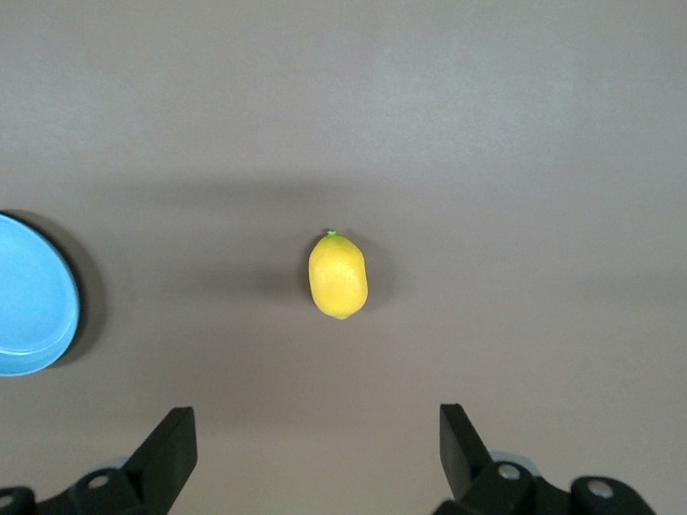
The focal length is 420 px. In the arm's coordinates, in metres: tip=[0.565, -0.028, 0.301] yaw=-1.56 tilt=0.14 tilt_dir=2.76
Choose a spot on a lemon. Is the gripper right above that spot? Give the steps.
Lemon: pixel (337, 262)
Where the gripper would land: (346, 258)
Gap right in the image: about -0.009 m
Gap up in the image: about -0.003 m
Image right, in the arm's axes = (cos(yaw), sin(yaw)) = (cos(-1.56), sin(-1.56)) = (0.011, -1.000)
Image up, in the arm's axes = (-sin(yaw), cos(yaw)) = (1.000, 0.011)
Move = gap right * image right + gap up * image up = -0.009 * (0.011, -1.000) + (-0.003) * (1.000, 0.011) = (-0.003, 0.009) m
New position = tip + move = (0.565, -0.028) + (-0.003, 0.009) = (0.562, -0.019) m
Length of the move = sqrt((-0.003)^2 + 0.009^2) = 0.009 m
Lined up (within 0.02 m)? 0.009 < 0.02, so yes
